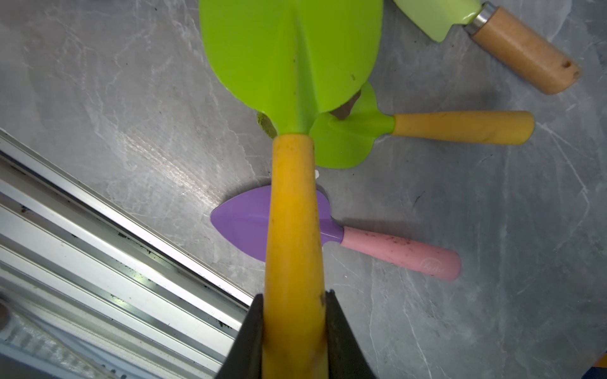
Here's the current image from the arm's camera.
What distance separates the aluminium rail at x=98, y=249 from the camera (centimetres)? I'd estimate 18.5 cm.
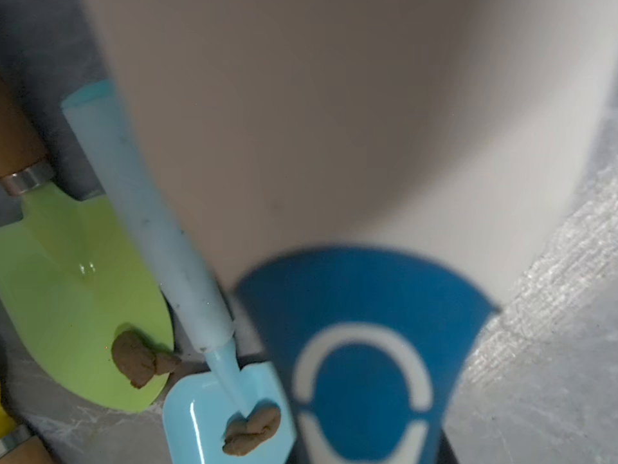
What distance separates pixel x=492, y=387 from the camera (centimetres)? I'd estimate 17.3 cm.
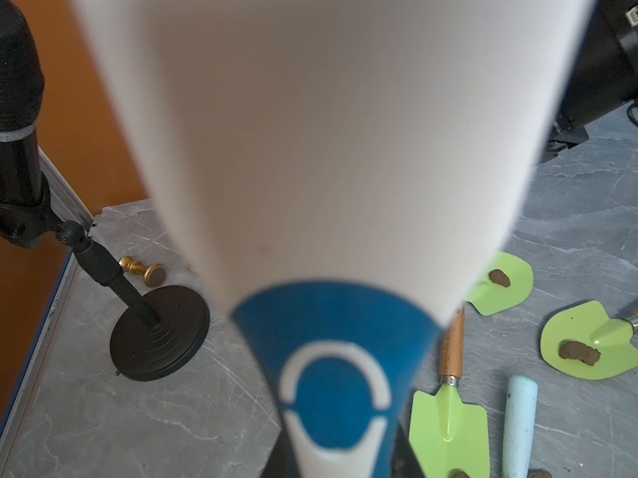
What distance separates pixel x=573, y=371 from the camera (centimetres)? I'd estimate 33.1 cm.
